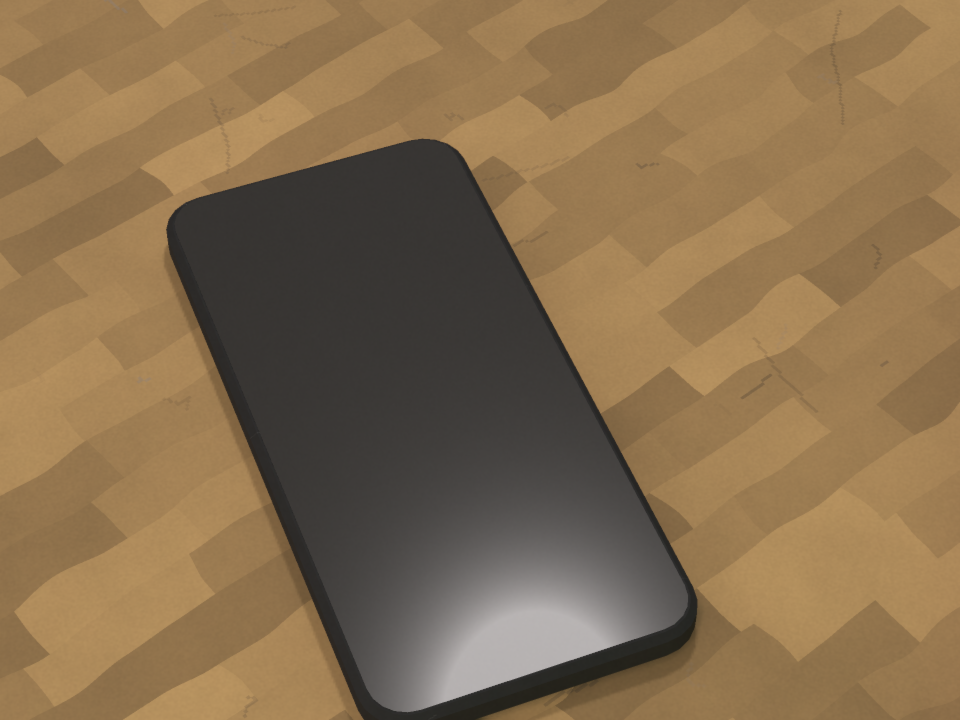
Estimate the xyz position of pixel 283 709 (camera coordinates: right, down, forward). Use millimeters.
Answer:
(-38, 68, 466)

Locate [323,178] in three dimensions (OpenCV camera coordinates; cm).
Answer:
(-3.6, -4.1, 54.5)

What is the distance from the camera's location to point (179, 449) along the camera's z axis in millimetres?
506

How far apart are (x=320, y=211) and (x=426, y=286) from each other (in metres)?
0.03

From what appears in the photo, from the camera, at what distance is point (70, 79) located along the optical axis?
1.890ft

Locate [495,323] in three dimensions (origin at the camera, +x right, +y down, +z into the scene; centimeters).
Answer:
(0.3, -0.8, 51.8)

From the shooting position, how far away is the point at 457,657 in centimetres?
46.4

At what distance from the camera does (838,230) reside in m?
0.55

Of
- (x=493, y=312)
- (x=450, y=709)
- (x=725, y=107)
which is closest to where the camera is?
(x=450, y=709)

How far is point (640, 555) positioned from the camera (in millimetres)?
479

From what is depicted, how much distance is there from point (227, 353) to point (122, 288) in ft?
0.12

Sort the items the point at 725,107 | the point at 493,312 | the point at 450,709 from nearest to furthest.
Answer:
the point at 450,709, the point at 493,312, the point at 725,107

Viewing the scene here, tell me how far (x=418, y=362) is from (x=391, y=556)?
50 mm

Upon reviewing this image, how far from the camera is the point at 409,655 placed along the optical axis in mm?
464

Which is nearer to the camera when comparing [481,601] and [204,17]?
[481,601]

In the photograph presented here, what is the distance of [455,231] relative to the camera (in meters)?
0.54

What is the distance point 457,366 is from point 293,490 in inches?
1.85

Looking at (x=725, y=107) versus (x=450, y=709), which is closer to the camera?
(x=450, y=709)

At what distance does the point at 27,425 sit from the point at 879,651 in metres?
0.18

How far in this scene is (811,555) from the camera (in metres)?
0.49

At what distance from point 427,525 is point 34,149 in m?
0.15

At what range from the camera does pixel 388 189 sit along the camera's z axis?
543 mm
